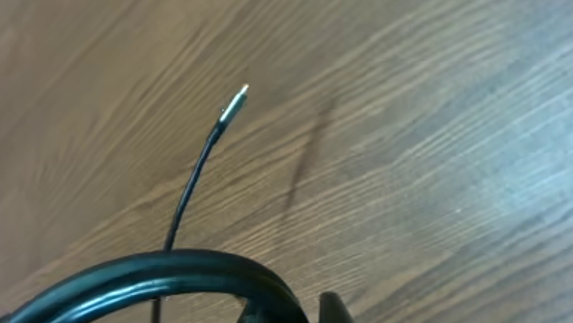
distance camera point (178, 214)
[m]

Roughly 0.463 m from the viewpoint.

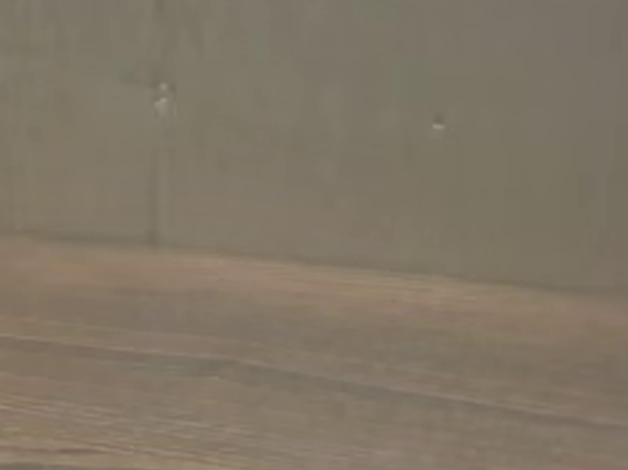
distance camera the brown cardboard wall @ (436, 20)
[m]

Roughly 0.580 m from the viewpoint.

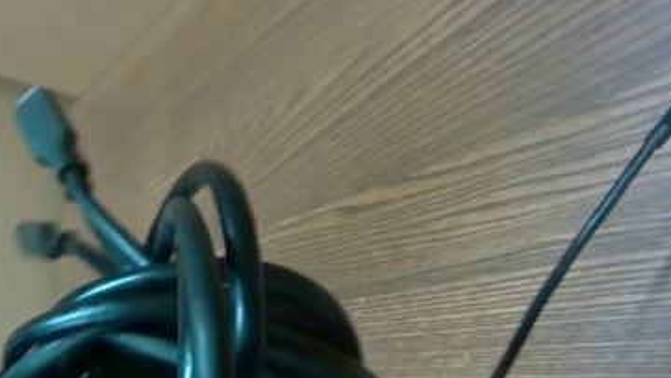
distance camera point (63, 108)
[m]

Roughly 1.063 m from the viewpoint.

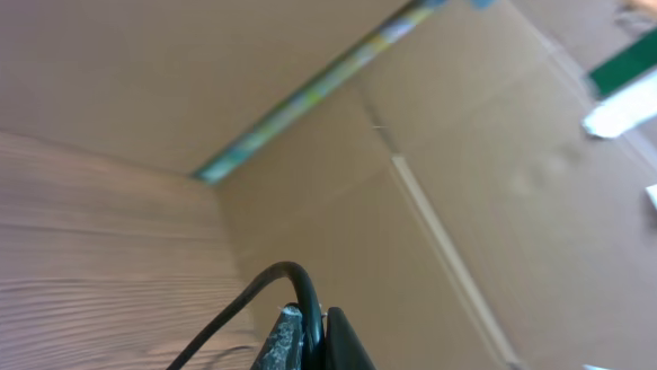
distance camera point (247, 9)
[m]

Roughly 0.564 m from the viewpoint.

